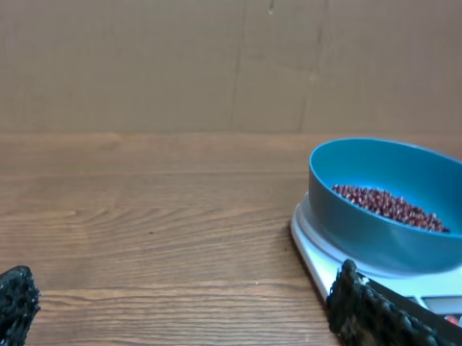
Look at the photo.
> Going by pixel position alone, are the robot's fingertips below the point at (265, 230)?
Yes.
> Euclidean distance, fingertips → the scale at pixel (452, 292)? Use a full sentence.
The gap from the gripper tips to the scale is around 30.0 cm.
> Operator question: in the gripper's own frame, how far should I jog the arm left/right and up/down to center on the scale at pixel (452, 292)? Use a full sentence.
Aligning the claw with the scale at pixel (452, 292) in the tool frame takes 23.1 cm right and 14.2 cm down.
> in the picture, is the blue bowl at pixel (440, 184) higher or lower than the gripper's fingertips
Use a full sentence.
The blue bowl at pixel (440, 184) is higher in the picture.
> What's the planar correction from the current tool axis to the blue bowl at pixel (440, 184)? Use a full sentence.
To line the gripper up with the blue bowl at pixel (440, 184) in its own frame, it should move 26.6 cm right and 8.2 cm down.
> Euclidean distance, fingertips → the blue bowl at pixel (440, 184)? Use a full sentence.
The gap from the gripper tips to the blue bowl is around 35.6 cm.
